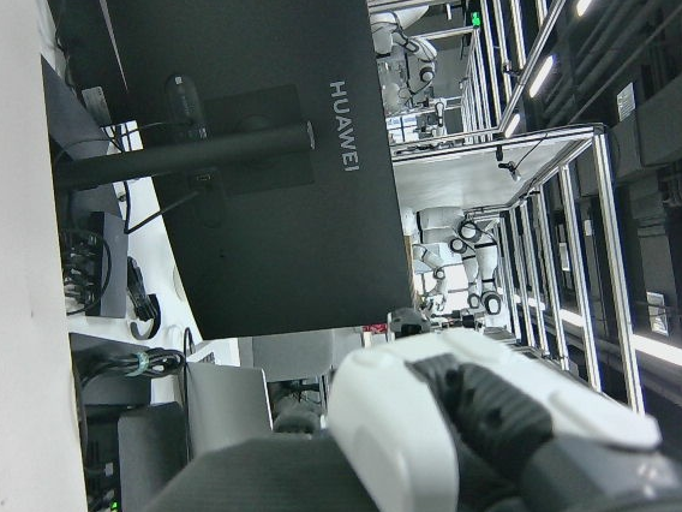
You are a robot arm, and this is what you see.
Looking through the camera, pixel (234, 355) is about 135.2 centimetres away.
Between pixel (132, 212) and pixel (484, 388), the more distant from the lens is pixel (132, 212).
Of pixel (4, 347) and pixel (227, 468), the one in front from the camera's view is pixel (227, 468).
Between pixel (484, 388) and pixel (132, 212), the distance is 86.5 centimetres.
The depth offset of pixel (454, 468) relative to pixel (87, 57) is -68.1 centimetres.
